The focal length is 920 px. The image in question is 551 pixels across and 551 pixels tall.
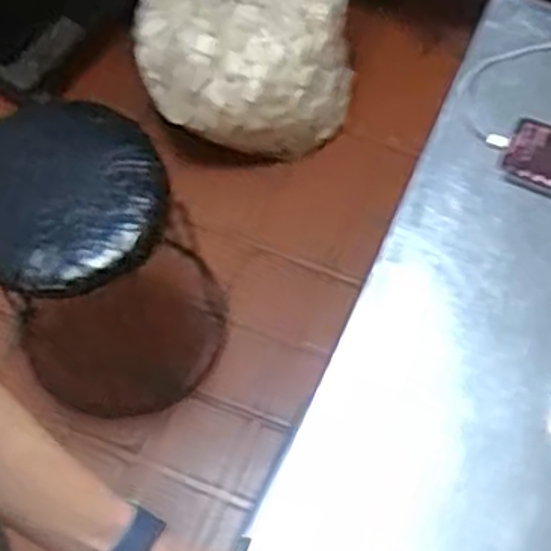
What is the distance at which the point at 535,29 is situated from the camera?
2.993 feet

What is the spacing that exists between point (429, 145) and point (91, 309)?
0.94 m

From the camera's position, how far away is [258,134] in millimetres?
1666

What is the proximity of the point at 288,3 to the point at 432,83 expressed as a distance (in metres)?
0.39

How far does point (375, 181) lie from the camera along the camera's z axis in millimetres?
1914

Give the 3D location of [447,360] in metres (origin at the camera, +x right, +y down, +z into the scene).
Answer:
(0.146, 0.072, 0.766)

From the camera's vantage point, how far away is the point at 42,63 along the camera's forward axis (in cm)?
174.1

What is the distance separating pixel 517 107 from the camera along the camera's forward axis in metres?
0.87

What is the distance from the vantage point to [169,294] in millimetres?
1656

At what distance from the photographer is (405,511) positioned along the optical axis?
715mm

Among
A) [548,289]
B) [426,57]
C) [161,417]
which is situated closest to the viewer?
[548,289]

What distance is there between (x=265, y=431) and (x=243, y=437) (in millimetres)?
39

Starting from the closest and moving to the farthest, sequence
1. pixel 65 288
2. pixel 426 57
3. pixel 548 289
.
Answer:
pixel 548 289 < pixel 65 288 < pixel 426 57

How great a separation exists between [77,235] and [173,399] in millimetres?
483

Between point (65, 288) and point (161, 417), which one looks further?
point (161, 417)

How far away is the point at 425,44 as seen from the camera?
1849 millimetres

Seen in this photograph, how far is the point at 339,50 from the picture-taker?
1663 mm

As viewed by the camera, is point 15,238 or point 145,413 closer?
point 15,238

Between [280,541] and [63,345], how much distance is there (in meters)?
1.00

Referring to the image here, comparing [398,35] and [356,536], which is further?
[398,35]

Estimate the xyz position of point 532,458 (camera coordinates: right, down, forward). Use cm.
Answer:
(20.8, 14.8, 72.3)

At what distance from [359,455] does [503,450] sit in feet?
0.39

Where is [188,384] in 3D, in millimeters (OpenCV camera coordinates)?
(-150, 190, 1597)
